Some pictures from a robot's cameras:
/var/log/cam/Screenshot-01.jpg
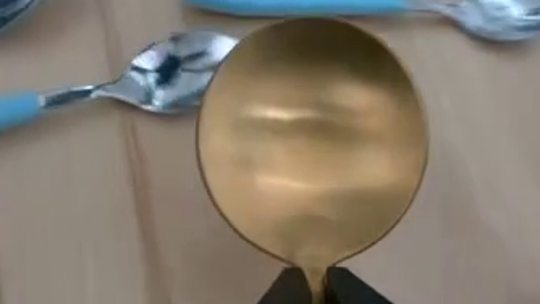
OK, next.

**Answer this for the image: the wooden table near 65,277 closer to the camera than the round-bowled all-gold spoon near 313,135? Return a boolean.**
False

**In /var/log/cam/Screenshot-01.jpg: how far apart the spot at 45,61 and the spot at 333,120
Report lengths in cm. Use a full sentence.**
The segment joining the spot at 45,61 and the spot at 333,120 has a length of 11.8 cm.

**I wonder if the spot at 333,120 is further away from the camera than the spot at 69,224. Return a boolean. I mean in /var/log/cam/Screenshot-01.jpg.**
False

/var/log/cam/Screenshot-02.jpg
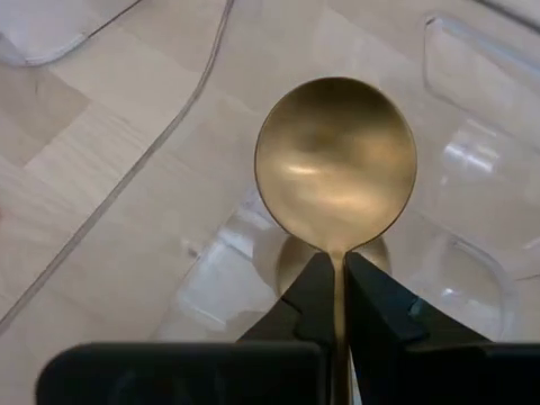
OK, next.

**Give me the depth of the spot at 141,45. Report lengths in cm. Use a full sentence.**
In camera coordinates, the spot at 141,45 has a depth of 21.3 cm.

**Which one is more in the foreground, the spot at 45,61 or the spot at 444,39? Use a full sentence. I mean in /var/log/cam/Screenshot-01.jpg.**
Between the spot at 45,61 and the spot at 444,39, the one closer to the camera is the spot at 45,61.

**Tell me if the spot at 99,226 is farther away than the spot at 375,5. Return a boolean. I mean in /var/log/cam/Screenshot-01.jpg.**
False

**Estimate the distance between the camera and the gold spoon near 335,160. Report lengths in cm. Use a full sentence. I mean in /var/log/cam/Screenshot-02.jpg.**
As far as I can tell, the gold spoon near 335,160 is 11.1 cm from the camera.

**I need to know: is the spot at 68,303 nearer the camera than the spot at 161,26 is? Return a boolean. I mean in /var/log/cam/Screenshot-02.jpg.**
True

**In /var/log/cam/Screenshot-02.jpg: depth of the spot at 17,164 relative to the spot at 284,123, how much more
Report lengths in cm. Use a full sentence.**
How much farther the spot at 17,164 is than the spot at 284,123 from the camera: 7.4 cm.

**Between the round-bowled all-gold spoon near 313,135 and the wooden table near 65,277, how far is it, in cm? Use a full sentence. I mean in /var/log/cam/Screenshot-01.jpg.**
Measured in 3D, the distance from the wooden table near 65,277 to the round-bowled all-gold spoon near 313,135 is 9.0 cm.

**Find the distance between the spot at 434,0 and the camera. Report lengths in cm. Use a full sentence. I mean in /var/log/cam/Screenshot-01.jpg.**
The spot at 434,0 lies at roughly 22.3 cm from the camera.

